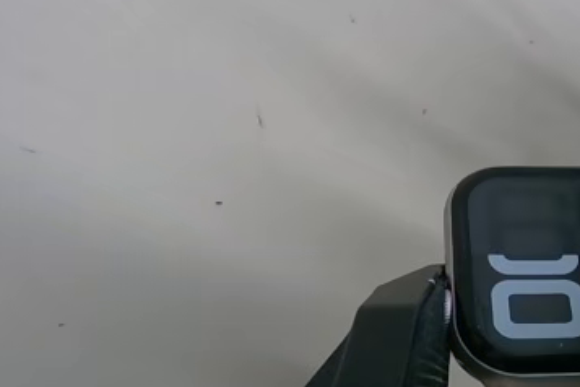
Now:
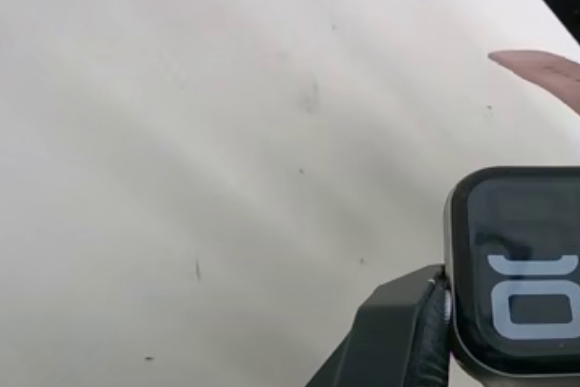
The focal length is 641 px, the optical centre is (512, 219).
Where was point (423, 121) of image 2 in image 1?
out of view
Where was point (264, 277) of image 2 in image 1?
[322, 109]
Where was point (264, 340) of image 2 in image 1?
[329, 165]
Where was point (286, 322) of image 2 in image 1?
[350, 150]
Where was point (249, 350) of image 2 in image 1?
[315, 173]
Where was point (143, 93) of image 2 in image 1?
out of view
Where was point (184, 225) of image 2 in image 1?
[236, 61]
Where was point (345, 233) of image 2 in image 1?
[402, 70]
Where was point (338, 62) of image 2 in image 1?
out of view
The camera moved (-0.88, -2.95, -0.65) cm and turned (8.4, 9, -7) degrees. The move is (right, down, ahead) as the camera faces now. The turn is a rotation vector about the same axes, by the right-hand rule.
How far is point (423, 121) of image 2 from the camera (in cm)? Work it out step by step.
Match in image 1: out of view, so can't triangulate
Depth by eye ~ 30.5 cm
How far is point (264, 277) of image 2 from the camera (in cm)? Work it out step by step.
Match in image 1: (322, 109)
Lens distortion: small
With the camera's turn undone = (322, 109) rotated by (-8.4, -9, 7) degrees = (221, 171)
Disparity in y = 171 - 277 = -106 px
Pixels from centre = 171 - 219 = -48 px
Depth = (focal length * move down - pixels from centre * move ahead) / disparity = (641 * (-2.95) - (-48) * (-0.65)) / (-106) = (-1890.95 - 31.2) / (-106) = -1922.15 / (-106) = 18.1 cm
